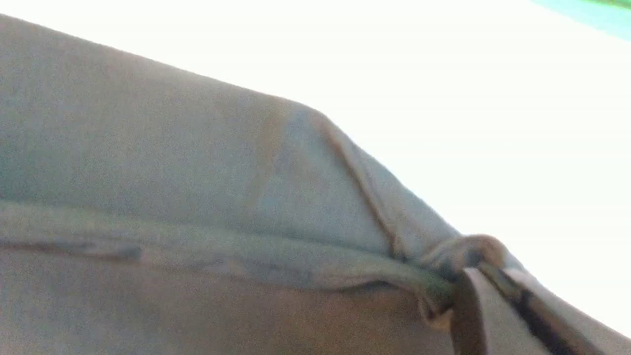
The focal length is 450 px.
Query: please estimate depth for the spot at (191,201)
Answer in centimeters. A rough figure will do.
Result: Roughly 16 centimeters from the viewpoint.
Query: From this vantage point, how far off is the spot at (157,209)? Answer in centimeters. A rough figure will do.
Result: Maybe 16 centimeters.
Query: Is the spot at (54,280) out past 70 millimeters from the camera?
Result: Yes.
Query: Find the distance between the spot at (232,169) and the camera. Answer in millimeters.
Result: I'd estimate 162 millimeters.
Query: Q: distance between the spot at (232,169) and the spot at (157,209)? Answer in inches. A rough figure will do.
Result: Looks like 1 inch.
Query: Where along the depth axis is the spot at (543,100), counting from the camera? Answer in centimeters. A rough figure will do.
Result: It's 17 centimeters away.
